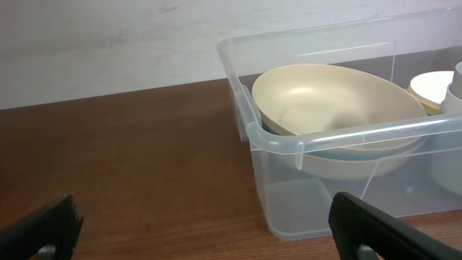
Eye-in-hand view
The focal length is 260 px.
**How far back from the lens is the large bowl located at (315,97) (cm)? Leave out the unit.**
40.9

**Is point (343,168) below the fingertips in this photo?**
no

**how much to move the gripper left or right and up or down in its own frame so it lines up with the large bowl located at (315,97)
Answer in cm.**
16.8 right / 8.5 down

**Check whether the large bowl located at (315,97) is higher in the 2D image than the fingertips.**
yes

